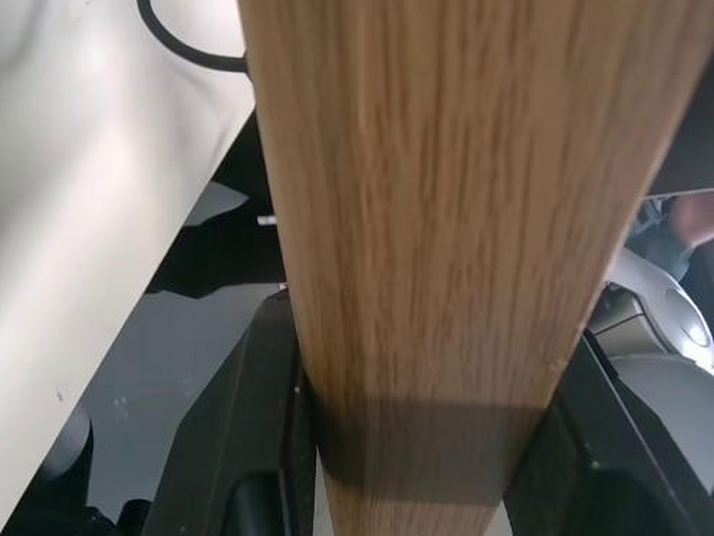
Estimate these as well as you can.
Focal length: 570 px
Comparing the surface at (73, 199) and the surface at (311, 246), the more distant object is the surface at (73, 199).
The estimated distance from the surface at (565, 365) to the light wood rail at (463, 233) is 2.1 cm.
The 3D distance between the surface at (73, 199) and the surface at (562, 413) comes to 23.8 cm.
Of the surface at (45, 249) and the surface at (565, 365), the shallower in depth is the surface at (565, 365).
